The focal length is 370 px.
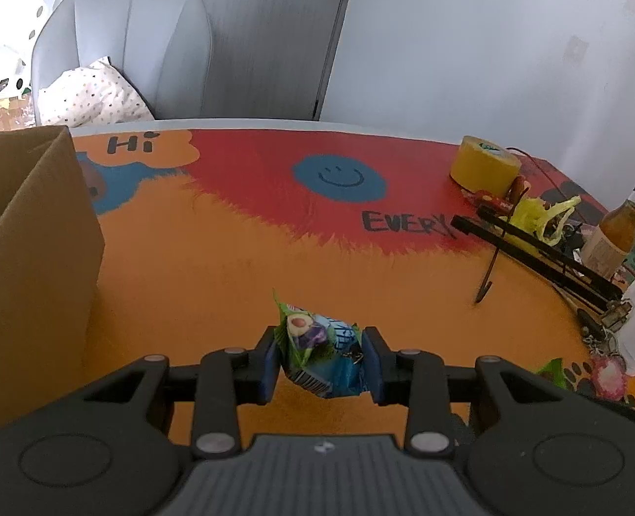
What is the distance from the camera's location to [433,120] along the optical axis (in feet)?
3.51

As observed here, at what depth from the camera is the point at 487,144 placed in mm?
411

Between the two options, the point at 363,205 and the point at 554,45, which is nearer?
the point at 363,205

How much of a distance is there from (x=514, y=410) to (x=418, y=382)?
2.7 cm

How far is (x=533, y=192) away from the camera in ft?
1.52

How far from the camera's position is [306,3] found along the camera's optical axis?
1.48 meters

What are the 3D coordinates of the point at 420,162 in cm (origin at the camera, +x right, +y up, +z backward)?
(12.7, 11.7, -42.9)

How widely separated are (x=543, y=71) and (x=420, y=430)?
2.950ft

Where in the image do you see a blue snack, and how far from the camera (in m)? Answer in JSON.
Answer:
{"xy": [322, 352], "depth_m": 0.137}

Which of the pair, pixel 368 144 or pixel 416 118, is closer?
pixel 368 144

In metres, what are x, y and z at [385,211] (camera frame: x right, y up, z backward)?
(0.061, 0.042, -0.327)

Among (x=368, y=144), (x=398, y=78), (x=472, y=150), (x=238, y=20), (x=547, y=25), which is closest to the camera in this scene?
(x=472, y=150)

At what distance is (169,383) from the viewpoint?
0.09 m

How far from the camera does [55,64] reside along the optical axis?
0.61 m

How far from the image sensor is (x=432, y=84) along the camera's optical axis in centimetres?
104.0

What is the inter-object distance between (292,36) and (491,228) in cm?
166.3

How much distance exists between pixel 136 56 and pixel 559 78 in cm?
100.5

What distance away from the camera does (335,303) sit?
0.23 meters

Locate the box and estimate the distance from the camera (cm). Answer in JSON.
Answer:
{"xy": [17, 254], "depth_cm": 9.1}

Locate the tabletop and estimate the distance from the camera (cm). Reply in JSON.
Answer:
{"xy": [228, 273], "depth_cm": 23.3}
